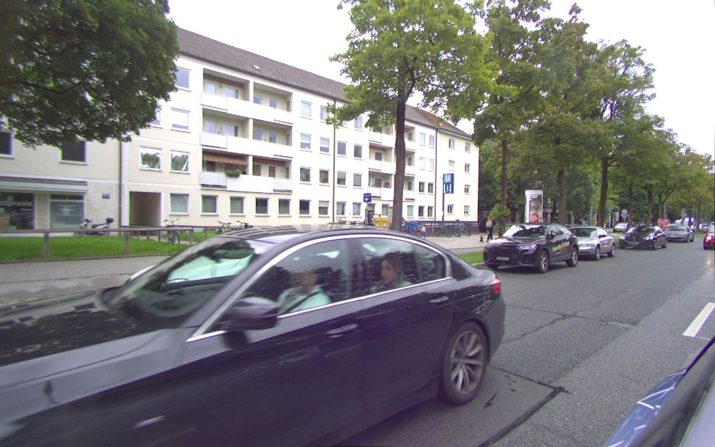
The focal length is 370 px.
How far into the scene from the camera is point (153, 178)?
25.5 m

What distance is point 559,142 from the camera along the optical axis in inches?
821

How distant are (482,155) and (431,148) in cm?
1544

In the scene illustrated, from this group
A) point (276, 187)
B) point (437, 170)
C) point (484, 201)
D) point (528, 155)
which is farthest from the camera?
point (484, 201)

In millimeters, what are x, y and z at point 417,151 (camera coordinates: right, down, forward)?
(7851, -7892, 44986)

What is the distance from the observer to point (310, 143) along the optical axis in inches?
1355

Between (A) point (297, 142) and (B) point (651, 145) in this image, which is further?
(A) point (297, 142)

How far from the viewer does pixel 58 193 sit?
72.3 feet

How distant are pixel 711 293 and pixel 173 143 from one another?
92.8 feet

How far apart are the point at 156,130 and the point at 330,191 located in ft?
51.7

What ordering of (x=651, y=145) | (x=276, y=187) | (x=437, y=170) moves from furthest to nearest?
(x=437, y=170), (x=276, y=187), (x=651, y=145)

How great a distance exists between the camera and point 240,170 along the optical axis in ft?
102

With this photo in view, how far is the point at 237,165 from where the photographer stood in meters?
31.0

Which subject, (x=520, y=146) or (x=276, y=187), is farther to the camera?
(x=276, y=187)

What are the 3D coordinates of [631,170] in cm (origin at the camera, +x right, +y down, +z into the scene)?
(1986, -336, 2635)

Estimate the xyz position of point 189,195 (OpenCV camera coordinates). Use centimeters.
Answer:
(-1198, -170, 2710)

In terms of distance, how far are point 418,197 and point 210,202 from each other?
2548 centimetres

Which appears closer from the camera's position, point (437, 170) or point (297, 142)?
point (297, 142)

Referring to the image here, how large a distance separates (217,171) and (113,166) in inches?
294

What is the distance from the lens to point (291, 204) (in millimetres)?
33099

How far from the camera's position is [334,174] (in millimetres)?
36247

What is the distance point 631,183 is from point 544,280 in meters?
26.1

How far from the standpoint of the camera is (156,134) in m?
25.6
